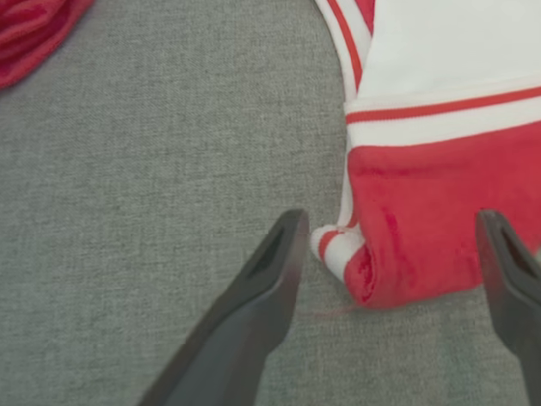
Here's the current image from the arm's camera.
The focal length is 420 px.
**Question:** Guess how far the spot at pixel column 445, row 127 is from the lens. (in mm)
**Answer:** 124 mm

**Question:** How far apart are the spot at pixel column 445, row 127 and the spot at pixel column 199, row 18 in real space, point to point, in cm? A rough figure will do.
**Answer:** 12 cm

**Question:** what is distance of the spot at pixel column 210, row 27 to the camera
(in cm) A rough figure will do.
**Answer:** 18 cm

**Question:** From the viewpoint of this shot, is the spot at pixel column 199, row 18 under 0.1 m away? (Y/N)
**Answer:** N

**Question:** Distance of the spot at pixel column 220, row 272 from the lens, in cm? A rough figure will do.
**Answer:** 14 cm

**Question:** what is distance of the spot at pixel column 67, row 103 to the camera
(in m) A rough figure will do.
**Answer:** 0.18 m

